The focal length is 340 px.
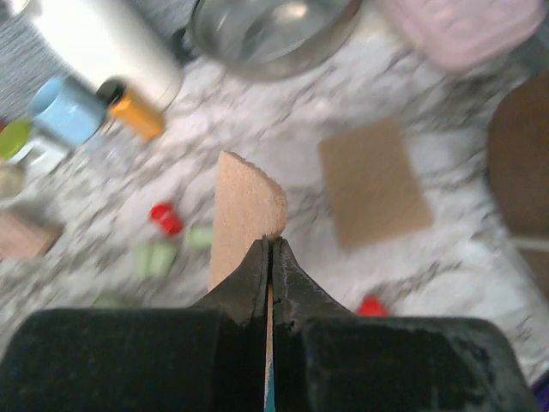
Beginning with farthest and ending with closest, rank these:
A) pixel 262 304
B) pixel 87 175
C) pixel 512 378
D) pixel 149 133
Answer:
1. pixel 87 175
2. pixel 149 133
3. pixel 262 304
4. pixel 512 378

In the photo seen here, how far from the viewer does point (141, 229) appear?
504mm

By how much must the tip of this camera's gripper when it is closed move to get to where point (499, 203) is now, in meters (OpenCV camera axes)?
(0.196, -0.022, 0.135)

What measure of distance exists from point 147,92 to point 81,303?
0.342 meters

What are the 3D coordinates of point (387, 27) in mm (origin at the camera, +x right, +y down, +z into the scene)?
(156, -253, 469)

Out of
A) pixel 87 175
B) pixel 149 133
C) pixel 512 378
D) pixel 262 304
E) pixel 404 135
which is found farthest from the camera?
pixel 87 175

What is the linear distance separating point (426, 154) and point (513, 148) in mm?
158

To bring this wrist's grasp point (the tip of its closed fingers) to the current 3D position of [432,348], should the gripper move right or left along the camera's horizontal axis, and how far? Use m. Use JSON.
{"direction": "right", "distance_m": 0.020}

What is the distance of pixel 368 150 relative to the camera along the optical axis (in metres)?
0.402

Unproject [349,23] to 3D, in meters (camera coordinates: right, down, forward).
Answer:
(0.097, -0.244, 0.443)

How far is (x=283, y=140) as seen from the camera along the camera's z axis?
465 mm

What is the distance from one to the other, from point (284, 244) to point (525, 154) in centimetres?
18.2

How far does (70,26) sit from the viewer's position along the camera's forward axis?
0.444 m

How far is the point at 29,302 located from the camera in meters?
0.538

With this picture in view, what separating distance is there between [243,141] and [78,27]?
0.870ft

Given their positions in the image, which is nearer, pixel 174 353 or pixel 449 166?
pixel 174 353

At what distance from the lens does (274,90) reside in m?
0.507

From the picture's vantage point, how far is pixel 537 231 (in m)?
0.240

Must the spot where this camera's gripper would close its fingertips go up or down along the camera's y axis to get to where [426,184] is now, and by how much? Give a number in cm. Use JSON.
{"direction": "up", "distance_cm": 4.4}

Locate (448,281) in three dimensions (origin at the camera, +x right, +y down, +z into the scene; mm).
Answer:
(167, 72, 325)

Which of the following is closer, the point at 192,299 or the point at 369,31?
the point at 192,299

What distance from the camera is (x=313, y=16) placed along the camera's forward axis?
1.769 feet

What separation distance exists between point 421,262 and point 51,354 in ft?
1.164

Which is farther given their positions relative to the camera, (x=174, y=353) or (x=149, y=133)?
(x=149, y=133)

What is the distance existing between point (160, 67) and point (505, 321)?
568 millimetres

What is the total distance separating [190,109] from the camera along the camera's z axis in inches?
22.23

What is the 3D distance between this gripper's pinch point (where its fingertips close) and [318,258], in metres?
0.243
